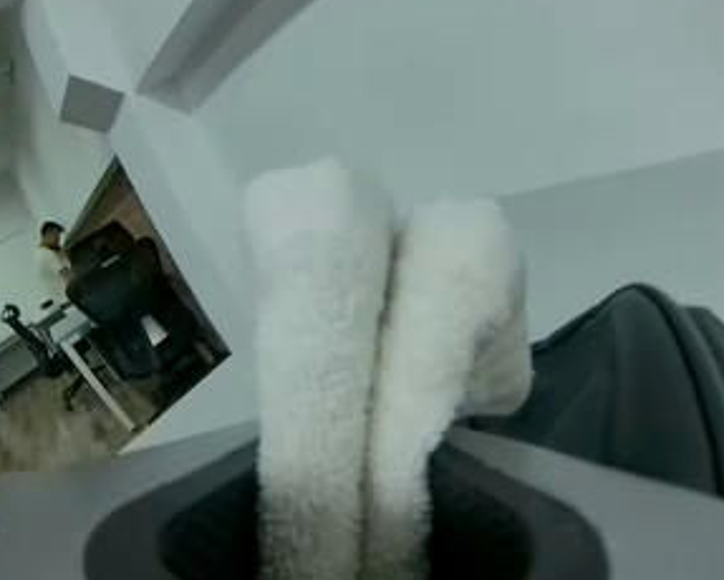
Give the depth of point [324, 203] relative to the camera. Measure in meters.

0.096 meters

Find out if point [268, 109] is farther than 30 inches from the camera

yes

